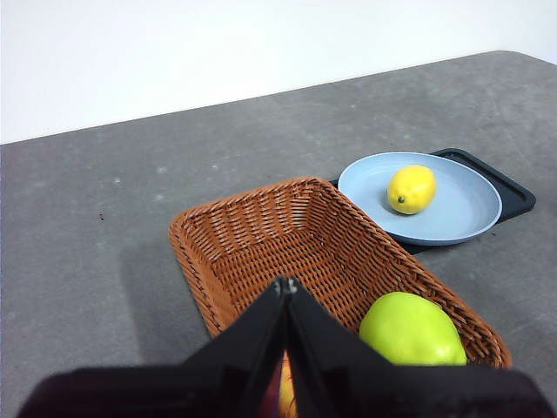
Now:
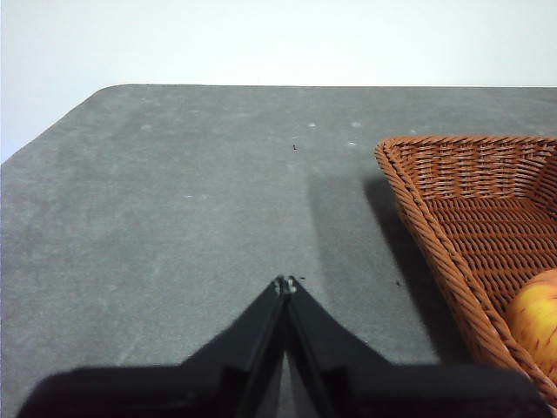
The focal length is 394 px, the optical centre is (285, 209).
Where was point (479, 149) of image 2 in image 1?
[259, 201]
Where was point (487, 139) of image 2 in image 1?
[262, 192]
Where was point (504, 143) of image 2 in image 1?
[276, 191]
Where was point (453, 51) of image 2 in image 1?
[239, 68]
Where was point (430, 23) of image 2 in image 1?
[209, 47]
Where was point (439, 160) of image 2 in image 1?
[230, 219]
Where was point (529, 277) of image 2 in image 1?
hidden
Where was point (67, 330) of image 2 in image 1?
out of view
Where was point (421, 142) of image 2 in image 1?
[210, 209]
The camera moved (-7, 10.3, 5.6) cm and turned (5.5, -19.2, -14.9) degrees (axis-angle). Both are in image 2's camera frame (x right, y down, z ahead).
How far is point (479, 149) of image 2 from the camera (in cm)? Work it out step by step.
In image 1: (259, 201)
Lens distortion: small
With the camera's turn undone = (259, 201) rotated by (-5.5, 19.2, 14.9) degrees = (390, 250)
Shift in y = 250 - 149 = 101 px
Pixels from centre = 250 - 209 = 41 px
Depth = (focal length · move down - pixels from centre · move ahead) / shift = (394 · 10.3 - 41 · 5.6) / 101 = (4058.2 - 229.6) / 101 = 3828.6 / 101 = 37.9 cm
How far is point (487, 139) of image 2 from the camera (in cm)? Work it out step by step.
In image 1: (262, 192)
Lens distortion: small
With the camera's turn undone = (262, 192) rotated by (-5.5, 19.2, 14.9) degrees = (396, 242)
Shift in y = 242 - 139 = 103 px
Pixels from centre = 242 - 209 = 33 px
Depth = (focal length · move down - pixels from centre · move ahead) / shift = (394 · 10.3 - 33 · 5.6) / 103 = (4058.2 - 184.8) / 103 = 3873.4 / 103 = 37.6 cm
